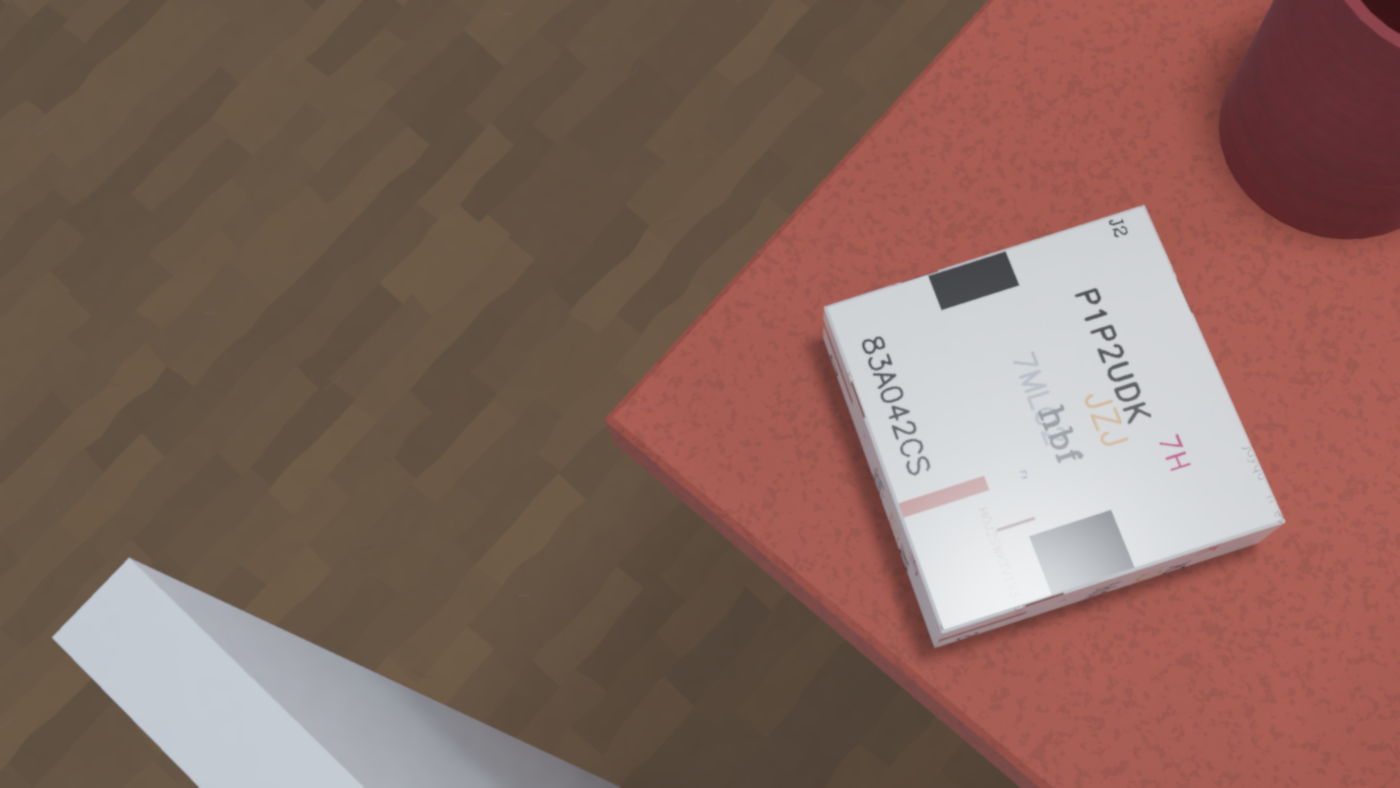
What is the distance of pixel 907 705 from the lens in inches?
41.54

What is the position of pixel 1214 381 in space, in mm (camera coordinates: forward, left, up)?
(400, -134, 3)

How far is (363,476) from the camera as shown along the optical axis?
1133mm

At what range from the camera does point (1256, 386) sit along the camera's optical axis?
42.6 centimetres

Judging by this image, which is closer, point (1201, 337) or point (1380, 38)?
point (1380, 38)

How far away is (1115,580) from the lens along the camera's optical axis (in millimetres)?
394

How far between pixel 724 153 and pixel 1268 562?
823 mm

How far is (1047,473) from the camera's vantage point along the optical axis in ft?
1.299

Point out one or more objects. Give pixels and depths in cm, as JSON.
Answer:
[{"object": "box", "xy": [1046, 426], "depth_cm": 40.0}]

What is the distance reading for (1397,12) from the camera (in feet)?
1.430

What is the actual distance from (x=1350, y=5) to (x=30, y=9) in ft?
3.881

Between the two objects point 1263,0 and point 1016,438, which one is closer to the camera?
point 1016,438

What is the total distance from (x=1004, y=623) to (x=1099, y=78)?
167 mm

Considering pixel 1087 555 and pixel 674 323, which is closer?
pixel 1087 555

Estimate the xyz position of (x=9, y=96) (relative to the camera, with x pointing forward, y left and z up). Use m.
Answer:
(1.252, 0.561, 0.242)

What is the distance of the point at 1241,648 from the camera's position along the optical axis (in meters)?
0.405

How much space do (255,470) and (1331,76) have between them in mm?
915

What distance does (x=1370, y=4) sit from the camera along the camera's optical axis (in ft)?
1.433
